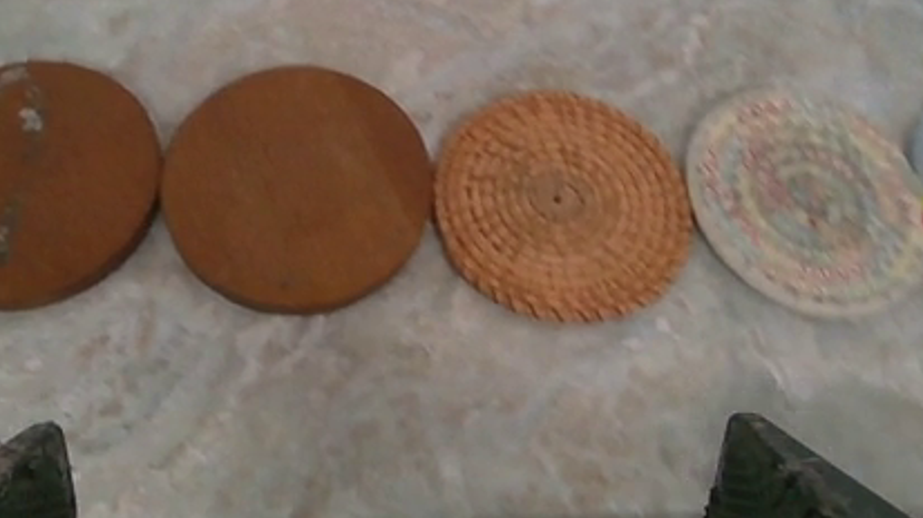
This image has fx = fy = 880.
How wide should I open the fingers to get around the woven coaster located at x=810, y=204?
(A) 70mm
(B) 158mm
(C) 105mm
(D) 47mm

C

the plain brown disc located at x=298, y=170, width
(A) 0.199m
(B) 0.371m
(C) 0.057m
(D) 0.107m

D

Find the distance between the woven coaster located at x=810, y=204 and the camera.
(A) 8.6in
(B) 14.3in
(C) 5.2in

B

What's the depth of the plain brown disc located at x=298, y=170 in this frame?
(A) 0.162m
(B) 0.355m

B

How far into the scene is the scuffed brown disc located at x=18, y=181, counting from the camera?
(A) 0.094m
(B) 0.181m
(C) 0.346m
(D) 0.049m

C

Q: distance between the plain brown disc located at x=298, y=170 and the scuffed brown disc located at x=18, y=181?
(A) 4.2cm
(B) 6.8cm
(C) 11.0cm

C

